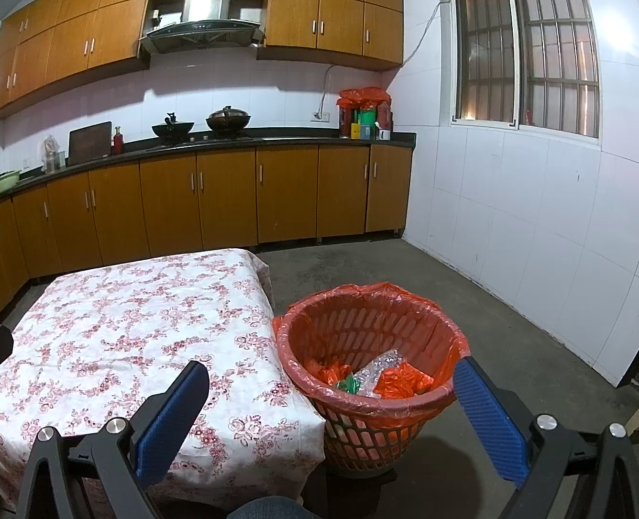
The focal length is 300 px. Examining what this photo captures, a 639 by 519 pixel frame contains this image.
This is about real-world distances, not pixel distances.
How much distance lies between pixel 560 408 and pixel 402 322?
0.90 meters

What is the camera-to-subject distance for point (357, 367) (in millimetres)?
521

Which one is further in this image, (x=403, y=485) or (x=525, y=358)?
(x=525, y=358)

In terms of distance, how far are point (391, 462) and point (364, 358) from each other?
7.85 inches

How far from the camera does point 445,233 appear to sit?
6.181ft

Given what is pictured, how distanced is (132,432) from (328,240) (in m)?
2.19

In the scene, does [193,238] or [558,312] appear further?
[193,238]

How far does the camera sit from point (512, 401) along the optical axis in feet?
0.23

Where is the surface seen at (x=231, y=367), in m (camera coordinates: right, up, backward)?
(-0.103, -0.123, -0.316)

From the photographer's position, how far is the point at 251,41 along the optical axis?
1.78 meters

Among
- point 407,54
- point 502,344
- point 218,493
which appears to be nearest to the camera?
point 218,493

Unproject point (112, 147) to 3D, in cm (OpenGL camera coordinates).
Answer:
(-161.4, 89.7, -175.9)

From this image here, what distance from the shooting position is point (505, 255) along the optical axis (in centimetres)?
142.7

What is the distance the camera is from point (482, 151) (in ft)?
4.85

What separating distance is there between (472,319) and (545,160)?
90.5cm

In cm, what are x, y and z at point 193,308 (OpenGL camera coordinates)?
(-19.8, -7.5, -43.0)

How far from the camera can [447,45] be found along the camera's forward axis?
154.7 cm

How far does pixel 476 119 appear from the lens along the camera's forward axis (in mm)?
1677

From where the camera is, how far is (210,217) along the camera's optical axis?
1.79 m

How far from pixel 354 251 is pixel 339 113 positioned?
123.9cm

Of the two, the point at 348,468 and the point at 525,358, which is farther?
the point at 525,358

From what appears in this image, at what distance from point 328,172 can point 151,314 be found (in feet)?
5.61

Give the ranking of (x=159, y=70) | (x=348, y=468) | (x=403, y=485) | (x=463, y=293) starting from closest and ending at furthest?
(x=348, y=468), (x=403, y=485), (x=463, y=293), (x=159, y=70)
